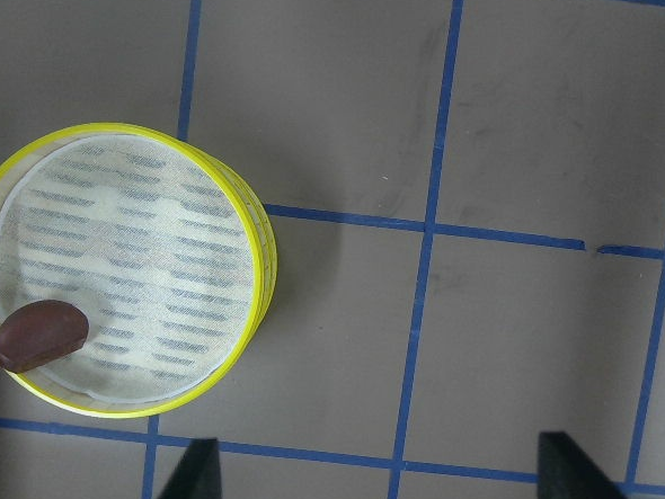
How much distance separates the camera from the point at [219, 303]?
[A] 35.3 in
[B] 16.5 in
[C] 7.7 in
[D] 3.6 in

B

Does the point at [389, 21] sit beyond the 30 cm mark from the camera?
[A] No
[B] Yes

B

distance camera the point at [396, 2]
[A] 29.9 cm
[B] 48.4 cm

B

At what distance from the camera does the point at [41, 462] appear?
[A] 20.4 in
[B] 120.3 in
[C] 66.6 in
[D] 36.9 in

A

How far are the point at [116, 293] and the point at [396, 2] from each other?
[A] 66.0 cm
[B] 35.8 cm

B

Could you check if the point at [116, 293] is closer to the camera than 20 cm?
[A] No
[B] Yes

A

